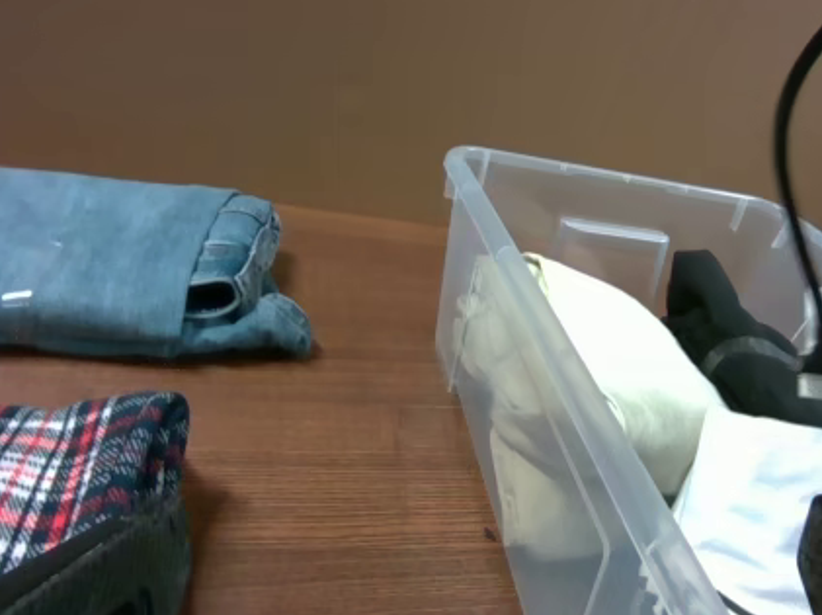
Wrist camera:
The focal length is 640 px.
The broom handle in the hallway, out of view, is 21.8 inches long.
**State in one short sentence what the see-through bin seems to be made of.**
It seems to be made of clear plastic.

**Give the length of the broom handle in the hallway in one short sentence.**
The broom handle is 21.8 inches long.

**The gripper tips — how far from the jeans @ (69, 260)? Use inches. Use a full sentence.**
The distance separating the jeans @ (69, 260) from the fingertips is 14.3 in.

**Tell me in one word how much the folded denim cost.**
Unknown

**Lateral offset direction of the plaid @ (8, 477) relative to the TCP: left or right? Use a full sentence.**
Relative to the gripper, the plaid @ (8, 477) is on the left.

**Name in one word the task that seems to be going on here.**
Tidying

